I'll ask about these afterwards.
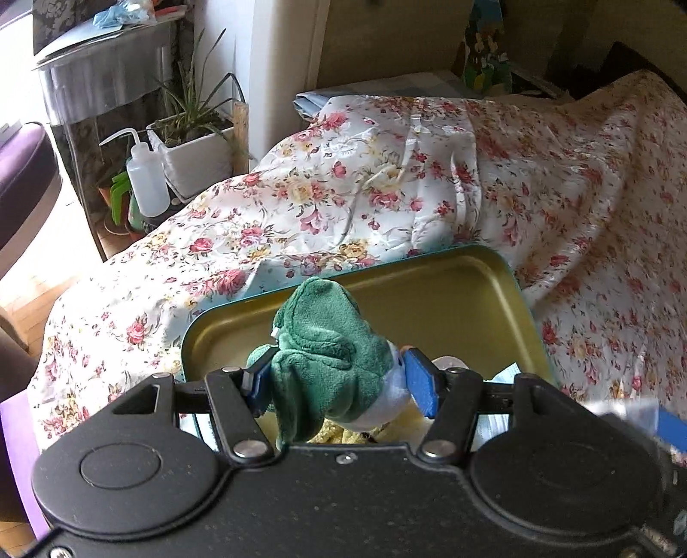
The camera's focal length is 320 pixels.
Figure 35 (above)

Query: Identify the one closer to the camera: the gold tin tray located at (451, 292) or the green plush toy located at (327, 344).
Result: green plush toy
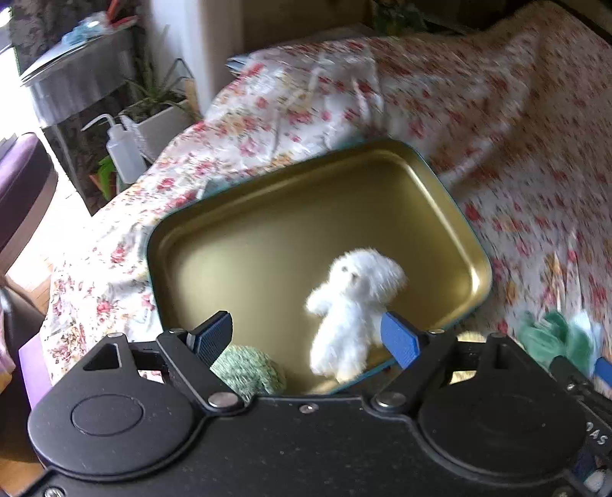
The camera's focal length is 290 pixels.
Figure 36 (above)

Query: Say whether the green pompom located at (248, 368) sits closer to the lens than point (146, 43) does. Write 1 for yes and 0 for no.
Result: 1
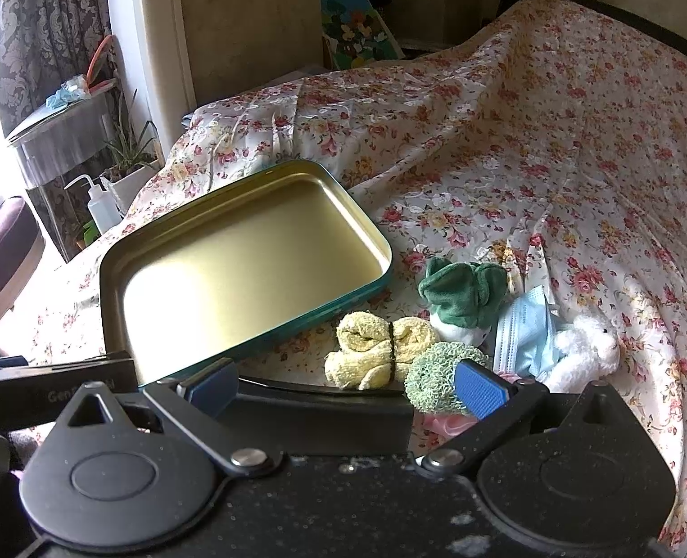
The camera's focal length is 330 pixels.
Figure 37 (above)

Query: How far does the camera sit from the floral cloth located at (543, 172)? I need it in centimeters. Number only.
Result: 46.4
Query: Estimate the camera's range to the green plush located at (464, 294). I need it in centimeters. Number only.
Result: 25.5
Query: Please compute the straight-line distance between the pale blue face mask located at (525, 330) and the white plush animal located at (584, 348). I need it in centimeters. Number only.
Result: 5.8
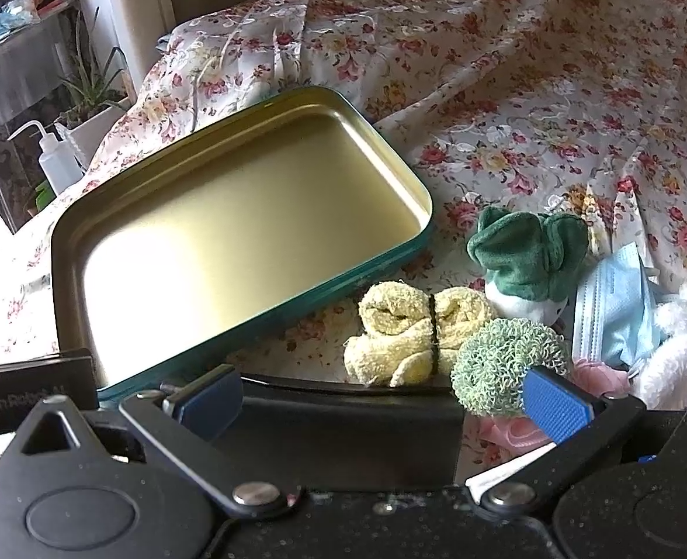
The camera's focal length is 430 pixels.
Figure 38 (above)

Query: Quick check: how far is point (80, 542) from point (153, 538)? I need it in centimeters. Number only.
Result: 1.1
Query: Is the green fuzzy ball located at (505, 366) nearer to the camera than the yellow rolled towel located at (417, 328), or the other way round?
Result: green fuzzy ball
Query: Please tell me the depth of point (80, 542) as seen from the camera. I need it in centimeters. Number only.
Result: 4.2
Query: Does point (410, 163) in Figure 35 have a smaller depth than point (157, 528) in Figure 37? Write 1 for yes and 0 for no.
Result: 0
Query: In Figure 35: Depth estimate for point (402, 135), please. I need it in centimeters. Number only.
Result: 29.7
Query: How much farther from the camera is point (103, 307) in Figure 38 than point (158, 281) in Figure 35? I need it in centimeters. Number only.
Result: 4.8
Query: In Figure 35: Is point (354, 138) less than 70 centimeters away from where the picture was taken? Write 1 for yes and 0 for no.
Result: 1
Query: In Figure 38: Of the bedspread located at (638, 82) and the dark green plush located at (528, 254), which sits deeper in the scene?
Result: bedspread
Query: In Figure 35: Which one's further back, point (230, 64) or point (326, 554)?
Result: point (230, 64)
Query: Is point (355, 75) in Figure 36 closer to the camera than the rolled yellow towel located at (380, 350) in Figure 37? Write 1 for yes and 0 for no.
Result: 0
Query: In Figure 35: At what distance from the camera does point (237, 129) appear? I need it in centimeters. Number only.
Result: 44.1
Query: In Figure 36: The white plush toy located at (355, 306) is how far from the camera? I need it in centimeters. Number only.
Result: 22.6
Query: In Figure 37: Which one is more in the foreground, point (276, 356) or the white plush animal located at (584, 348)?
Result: white plush animal located at (584, 348)
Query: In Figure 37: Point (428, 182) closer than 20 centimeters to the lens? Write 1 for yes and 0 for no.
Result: 0
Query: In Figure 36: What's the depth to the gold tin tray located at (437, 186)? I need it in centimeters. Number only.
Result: 28.3
